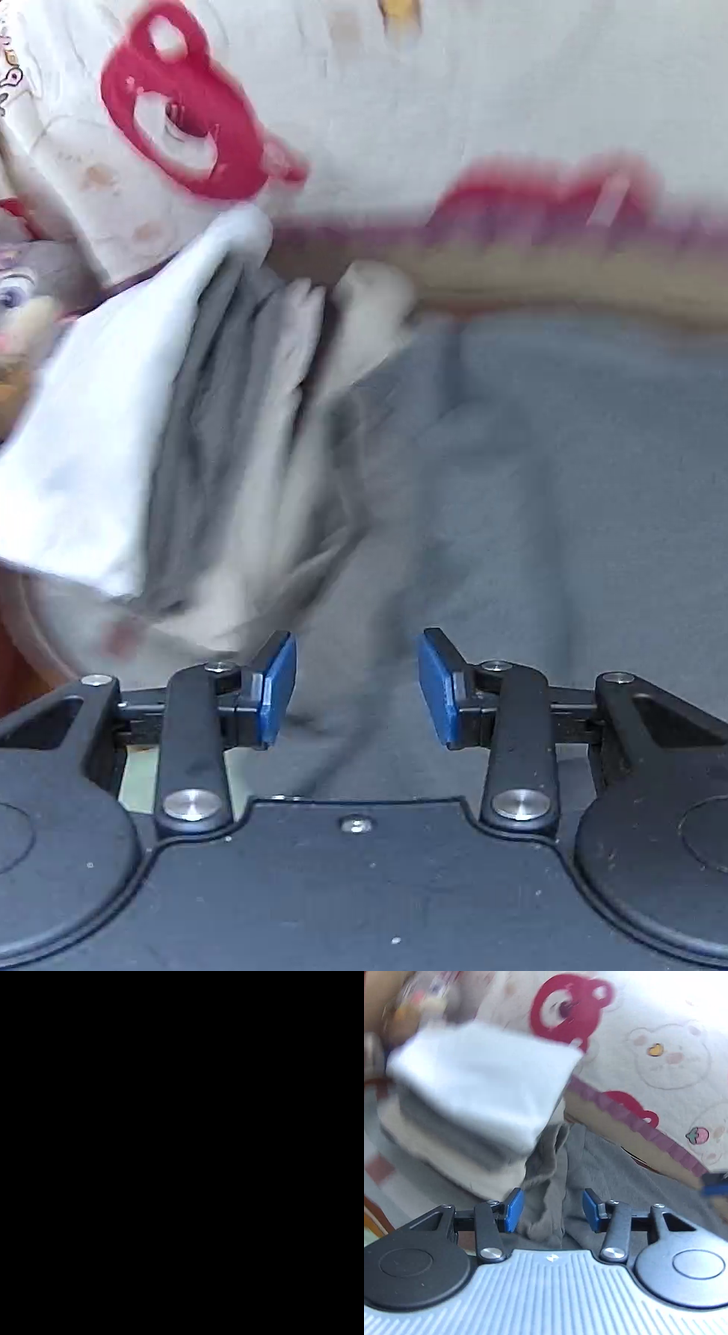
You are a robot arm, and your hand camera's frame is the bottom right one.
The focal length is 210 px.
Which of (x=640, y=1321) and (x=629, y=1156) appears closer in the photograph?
(x=640, y=1321)

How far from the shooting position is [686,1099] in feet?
1.552

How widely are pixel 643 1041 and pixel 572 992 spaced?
231mm

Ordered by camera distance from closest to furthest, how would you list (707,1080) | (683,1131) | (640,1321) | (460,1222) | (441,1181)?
1. (640,1321)
2. (460,1222)
3. (441,1181)
4. (707,1080)
5. (683,1131)

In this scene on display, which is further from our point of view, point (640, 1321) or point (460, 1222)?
point (460, 1222)

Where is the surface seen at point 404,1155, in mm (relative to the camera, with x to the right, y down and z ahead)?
(-266, 4, 330)

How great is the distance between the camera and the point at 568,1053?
30.9 cm

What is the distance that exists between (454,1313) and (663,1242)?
0.234 feet

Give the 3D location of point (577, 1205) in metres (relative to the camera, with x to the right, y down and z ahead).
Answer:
(0.063, 0.104, 0.409)

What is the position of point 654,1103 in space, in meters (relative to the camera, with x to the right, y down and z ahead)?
(0.299, -0.139, 0.516)

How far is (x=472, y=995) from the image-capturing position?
49.9 centimetres

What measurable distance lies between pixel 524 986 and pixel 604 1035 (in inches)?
10.98

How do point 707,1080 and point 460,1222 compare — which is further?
point 707,1080

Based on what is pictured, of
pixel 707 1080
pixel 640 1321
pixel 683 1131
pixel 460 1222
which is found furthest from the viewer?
pixel 683 1131

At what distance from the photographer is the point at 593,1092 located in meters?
0.568

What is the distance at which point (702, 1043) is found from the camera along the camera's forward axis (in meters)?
0.384

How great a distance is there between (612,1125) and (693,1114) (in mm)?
250

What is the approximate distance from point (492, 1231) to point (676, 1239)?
72 millimetres

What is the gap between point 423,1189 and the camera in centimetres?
30.7

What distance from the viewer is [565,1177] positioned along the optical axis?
0.450m

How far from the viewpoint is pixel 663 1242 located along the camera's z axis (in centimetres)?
6.3

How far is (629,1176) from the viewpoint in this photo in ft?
1.773

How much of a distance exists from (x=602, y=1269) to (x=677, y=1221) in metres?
0.050
